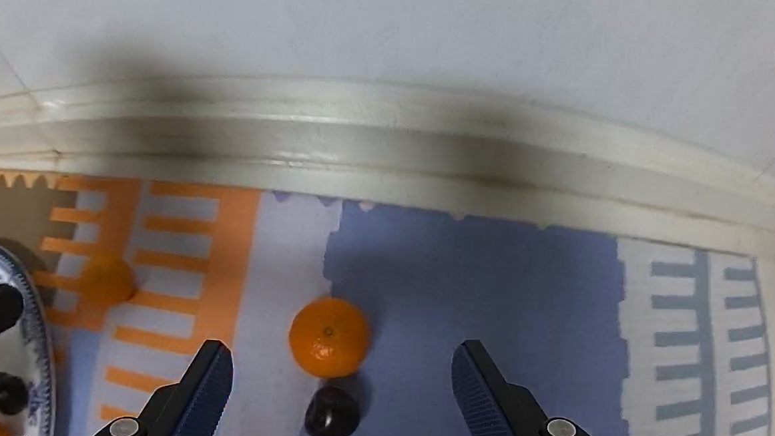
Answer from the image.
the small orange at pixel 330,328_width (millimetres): 38
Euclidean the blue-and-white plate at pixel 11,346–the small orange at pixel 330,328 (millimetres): 220
